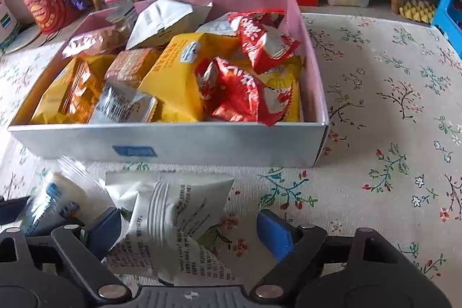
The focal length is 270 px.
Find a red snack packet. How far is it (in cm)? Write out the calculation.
Pixel: (234, 95)
Edges: (196, 78), (283, 115)
Apparent size = √((283 - 196)² + (115 - 78)²) = 95 px
Real size ≈ 5.9 cm
Depth = focal length · real size / apparent size = 270 · 5.9 / 95 = 16.8 cm
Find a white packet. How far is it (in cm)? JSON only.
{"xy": [172, 209], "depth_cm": 10.9}
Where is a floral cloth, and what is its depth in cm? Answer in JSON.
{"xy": [396, 168], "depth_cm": 15.8}
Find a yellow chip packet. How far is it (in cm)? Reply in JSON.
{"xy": [170, 80], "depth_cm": 18.5}
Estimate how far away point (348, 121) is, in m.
0.190
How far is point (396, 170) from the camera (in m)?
0.157
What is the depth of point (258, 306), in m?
0.051
